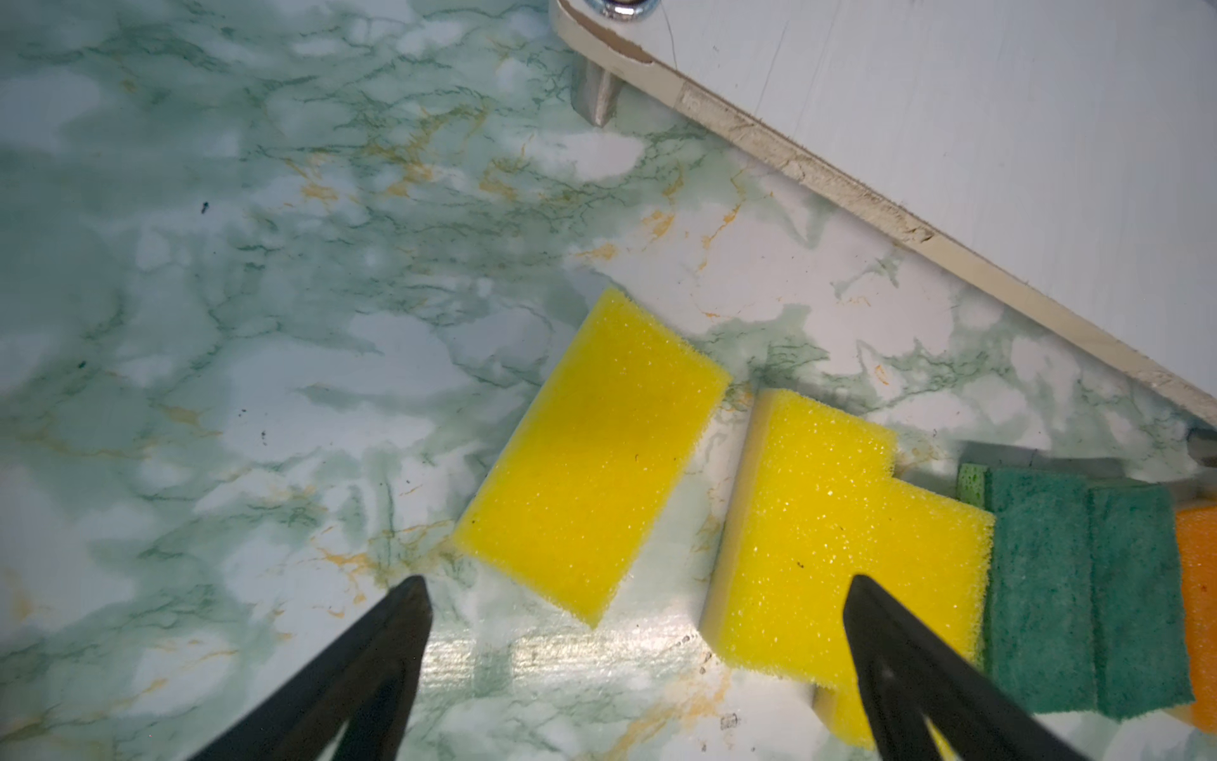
Q: As a shutter curtain closes across the frame starting from the left, which is hidden last, the green sponge @ (x=1138, y=577) or the yellow sponge @ (x=585, y=474)?
A: The green sponge.
Q: Sweeping your eyes across the image from left to right, which do you reach first, the yellow sponge @ (x=585, y=474) or the green sponge @ (x=1138, y=577)?
A: The yellow sponge.
